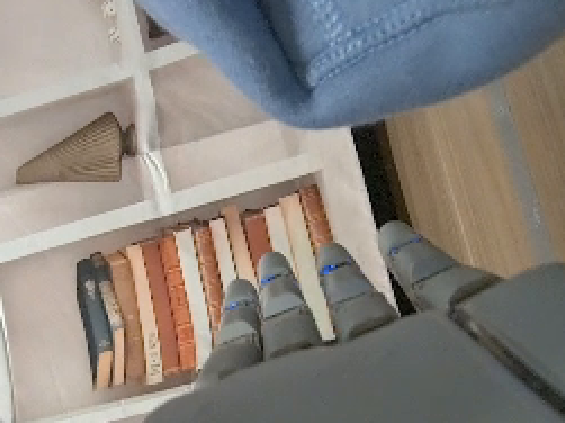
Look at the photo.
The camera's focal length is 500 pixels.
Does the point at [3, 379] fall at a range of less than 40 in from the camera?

yes

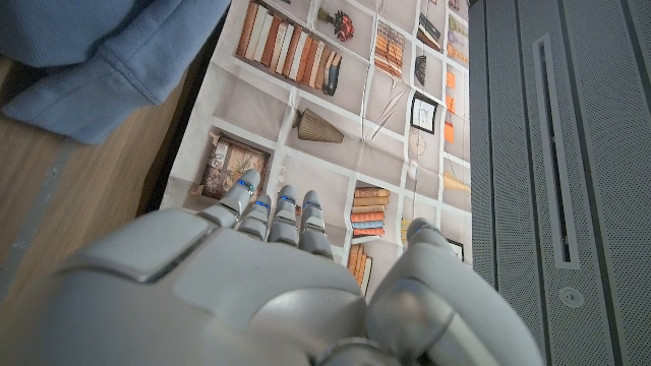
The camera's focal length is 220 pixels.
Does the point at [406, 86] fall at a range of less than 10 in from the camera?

no

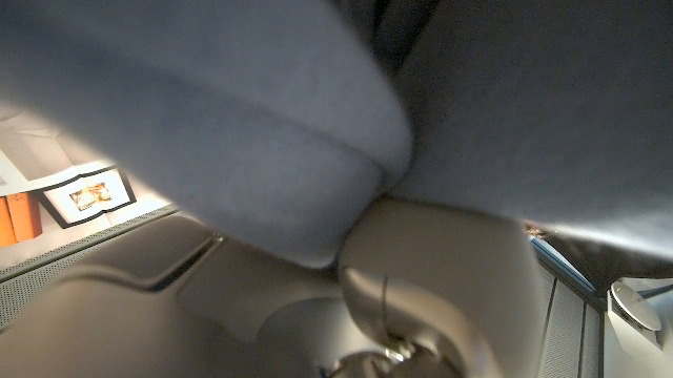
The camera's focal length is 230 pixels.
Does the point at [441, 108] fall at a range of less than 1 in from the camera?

no

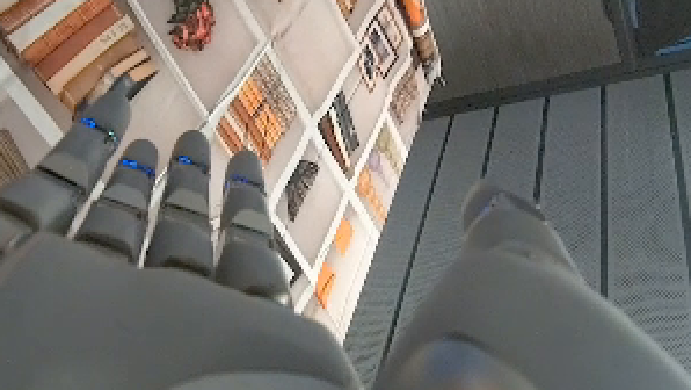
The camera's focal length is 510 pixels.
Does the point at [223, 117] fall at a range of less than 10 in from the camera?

no

